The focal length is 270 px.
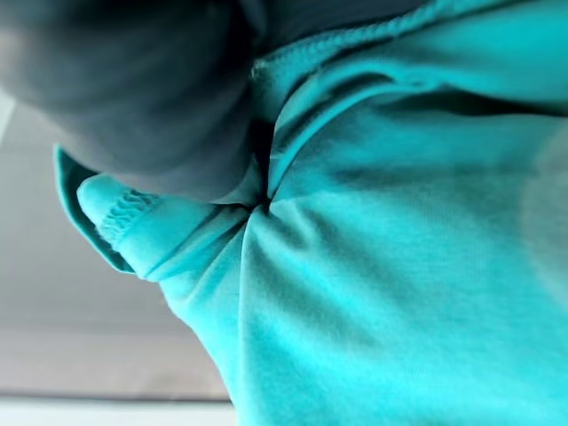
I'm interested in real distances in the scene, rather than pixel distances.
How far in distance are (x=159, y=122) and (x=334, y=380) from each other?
0.300ft

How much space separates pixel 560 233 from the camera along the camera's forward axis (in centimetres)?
7.1

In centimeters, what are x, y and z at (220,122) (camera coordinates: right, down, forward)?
(-1.8, -3.1, 8.4)

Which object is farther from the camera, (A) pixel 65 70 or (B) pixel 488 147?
(B) pixel 488 147

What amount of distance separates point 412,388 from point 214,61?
0.11 meters

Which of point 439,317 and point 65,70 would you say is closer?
point 65,70

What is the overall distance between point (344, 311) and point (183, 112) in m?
0.07

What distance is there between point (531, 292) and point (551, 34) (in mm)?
75

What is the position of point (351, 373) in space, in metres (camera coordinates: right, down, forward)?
(0.023, 0.046, 0.082)

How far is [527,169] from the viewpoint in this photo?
0.08 metres

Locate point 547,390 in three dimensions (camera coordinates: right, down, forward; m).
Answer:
(0.068, 0.042, 0.065)

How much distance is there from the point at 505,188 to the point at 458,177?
0.042 ft

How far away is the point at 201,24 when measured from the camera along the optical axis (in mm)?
60

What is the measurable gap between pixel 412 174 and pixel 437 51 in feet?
0.13

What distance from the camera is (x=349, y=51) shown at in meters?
0.09

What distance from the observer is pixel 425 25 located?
0.08m

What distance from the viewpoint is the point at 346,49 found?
86 millimetres

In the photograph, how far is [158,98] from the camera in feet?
0.22

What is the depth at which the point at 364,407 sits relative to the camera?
8.2cm

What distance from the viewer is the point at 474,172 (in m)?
0.09

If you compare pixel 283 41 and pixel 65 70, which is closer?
pixel 65 70
